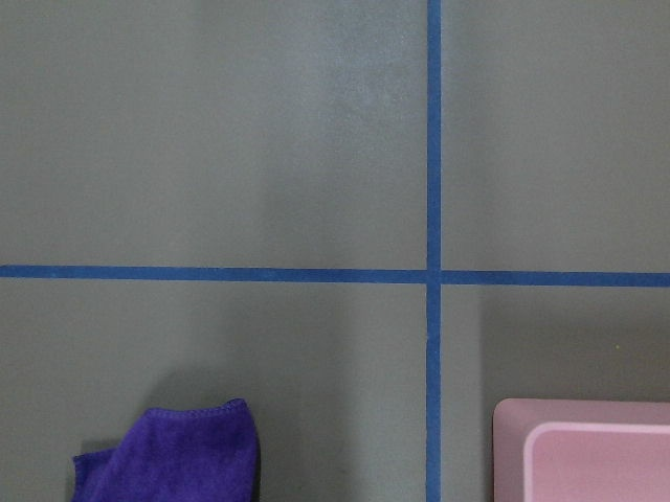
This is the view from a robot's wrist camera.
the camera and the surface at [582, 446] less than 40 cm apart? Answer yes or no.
yes

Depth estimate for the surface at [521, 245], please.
35 cm

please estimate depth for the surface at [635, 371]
33 cm

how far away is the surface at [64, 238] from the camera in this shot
38 cm

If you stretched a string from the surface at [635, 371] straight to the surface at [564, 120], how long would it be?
18 cm

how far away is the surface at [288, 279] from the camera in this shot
36 cm

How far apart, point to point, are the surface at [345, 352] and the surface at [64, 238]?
24 cm

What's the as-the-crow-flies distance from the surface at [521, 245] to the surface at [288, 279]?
17 cm

